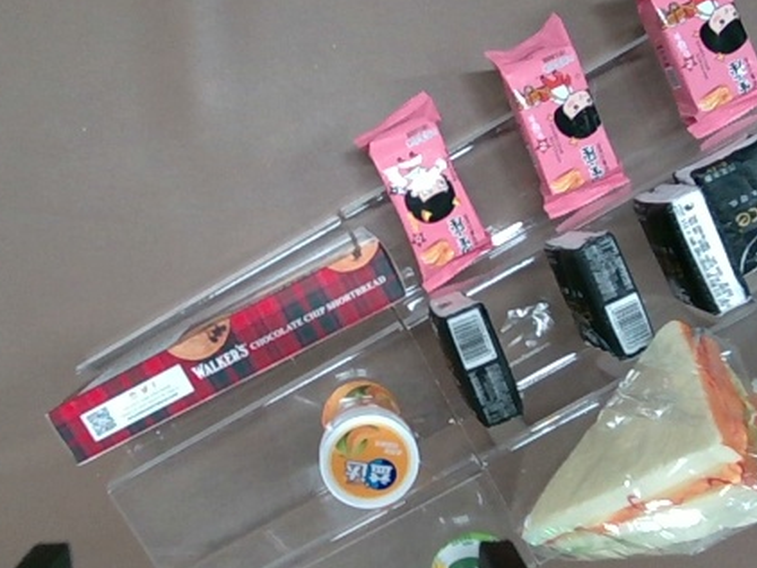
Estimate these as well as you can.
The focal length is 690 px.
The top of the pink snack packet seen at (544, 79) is 7.1 cm above the table.
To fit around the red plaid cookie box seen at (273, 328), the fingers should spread 4.1 cm.
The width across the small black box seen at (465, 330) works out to 3.1 cm.
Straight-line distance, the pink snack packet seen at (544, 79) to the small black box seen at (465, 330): 18.4 cm.
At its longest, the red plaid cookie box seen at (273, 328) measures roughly 23.7 cm.
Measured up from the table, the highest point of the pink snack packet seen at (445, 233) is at 7.1 cm.
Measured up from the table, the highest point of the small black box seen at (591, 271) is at 14.9 cm.
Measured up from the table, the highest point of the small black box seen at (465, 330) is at 14.9 cm.
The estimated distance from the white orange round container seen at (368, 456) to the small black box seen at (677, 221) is 21.8 cm.
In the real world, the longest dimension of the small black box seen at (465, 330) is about 8.3 cm.
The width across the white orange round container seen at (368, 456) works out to 5.2 cm.
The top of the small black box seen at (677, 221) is 14.8 cm above the table.
